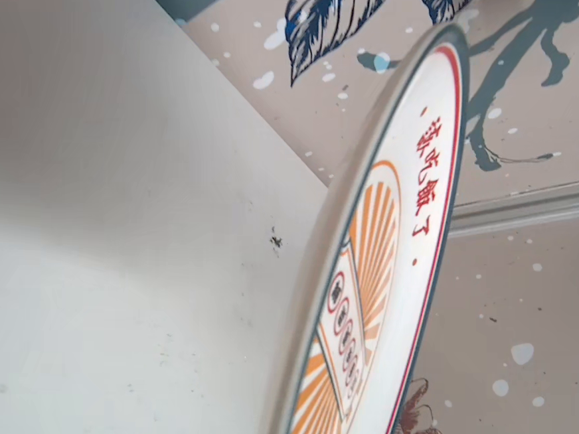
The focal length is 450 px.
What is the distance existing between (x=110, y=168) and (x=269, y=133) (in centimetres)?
28.1

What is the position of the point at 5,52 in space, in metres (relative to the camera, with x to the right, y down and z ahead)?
(-0.168, -0.090, 0.257)

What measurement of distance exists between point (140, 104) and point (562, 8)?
1.360 feet

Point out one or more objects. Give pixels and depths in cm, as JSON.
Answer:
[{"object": "orange-sunburst plate", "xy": [361, 346], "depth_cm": 17.2}]

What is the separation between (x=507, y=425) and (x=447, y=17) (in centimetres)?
56.3

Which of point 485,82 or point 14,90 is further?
point 485,82

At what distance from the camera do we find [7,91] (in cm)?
25.3

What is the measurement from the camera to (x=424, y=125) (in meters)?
0.16

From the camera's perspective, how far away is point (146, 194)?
0.34 metres

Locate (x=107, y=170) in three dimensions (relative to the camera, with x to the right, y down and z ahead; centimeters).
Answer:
(-13.1, -3.1, 31.3)

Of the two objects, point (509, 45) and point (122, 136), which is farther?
point (509, 45)

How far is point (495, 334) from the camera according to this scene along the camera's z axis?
0.75 metres

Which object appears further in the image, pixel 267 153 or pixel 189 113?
pixel 267 153

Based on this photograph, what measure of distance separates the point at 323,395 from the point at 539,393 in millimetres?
690

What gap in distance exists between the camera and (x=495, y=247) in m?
0.81

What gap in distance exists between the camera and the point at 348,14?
18.41 inches

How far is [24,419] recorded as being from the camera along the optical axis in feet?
0.73

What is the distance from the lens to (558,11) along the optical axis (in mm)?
479
